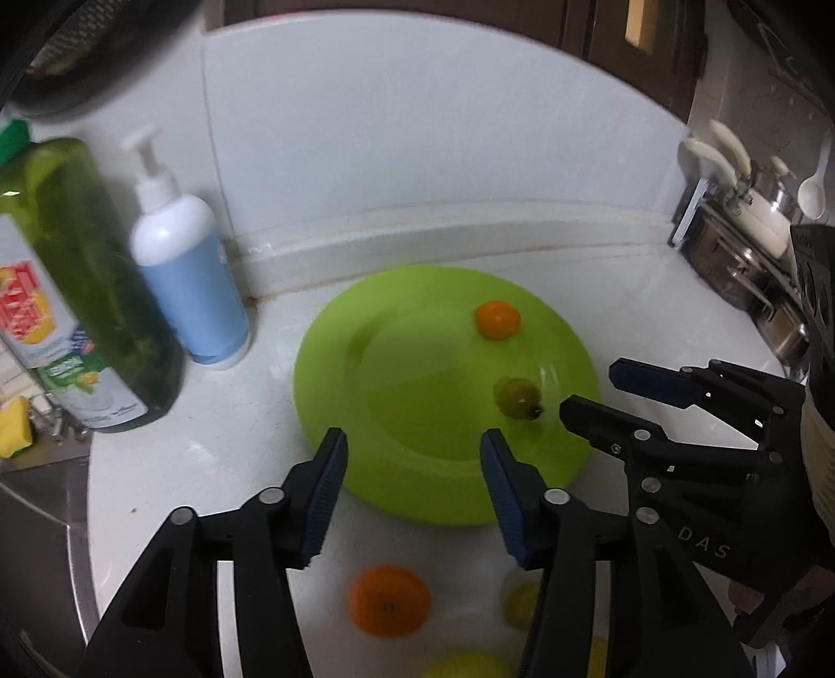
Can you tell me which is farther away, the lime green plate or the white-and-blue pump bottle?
The lime green plate is the farther one.
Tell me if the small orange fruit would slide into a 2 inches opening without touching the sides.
Yes
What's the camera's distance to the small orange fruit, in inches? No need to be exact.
Its depth is about 9 inches.
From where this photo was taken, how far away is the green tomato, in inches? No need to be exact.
It's roughly 8 inches from the lens.
